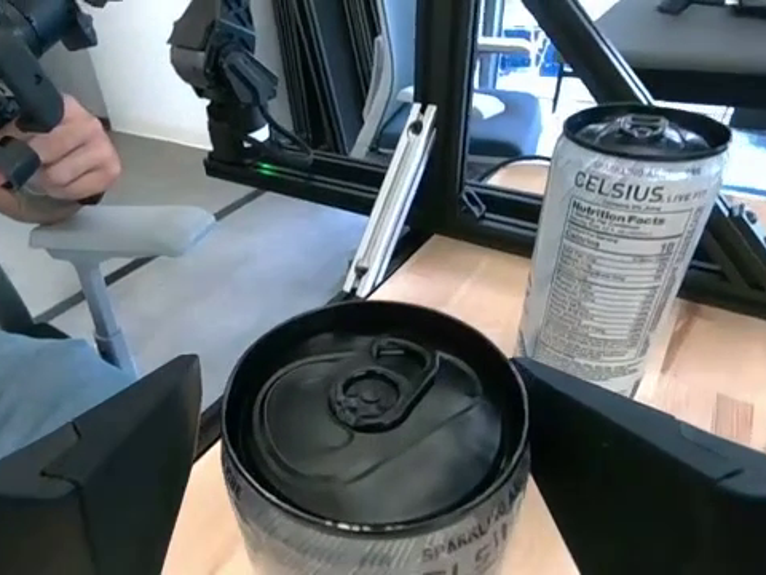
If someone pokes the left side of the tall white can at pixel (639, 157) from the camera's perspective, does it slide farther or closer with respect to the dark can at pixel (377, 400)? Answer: Farther
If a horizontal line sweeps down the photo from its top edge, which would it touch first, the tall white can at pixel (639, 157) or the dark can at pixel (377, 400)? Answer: The tall white can
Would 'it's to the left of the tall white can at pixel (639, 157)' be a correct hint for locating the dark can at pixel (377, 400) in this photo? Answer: Yes
